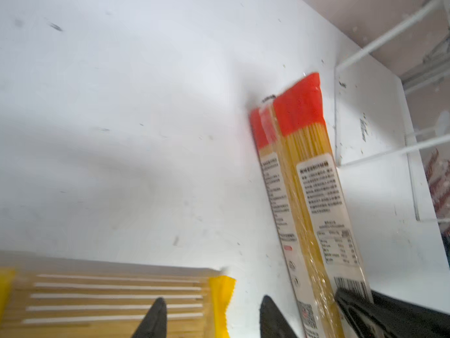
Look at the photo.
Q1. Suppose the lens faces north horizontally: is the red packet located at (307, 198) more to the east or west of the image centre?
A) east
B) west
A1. A)

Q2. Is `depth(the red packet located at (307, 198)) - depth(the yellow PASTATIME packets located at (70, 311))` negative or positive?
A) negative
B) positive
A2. B)

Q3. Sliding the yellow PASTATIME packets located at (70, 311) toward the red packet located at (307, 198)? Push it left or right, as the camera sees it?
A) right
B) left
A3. A)

